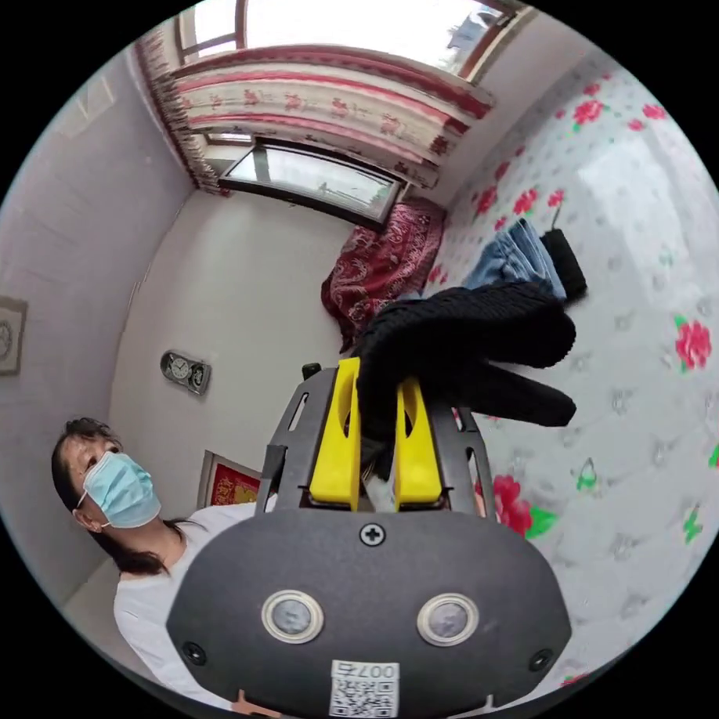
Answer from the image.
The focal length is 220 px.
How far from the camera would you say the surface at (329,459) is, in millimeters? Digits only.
68
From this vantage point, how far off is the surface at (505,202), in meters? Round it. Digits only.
0.62
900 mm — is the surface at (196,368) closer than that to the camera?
no
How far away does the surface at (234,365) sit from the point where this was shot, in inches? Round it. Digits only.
59
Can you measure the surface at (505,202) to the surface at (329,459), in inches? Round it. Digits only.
41
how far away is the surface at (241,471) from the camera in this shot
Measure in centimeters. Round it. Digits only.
150
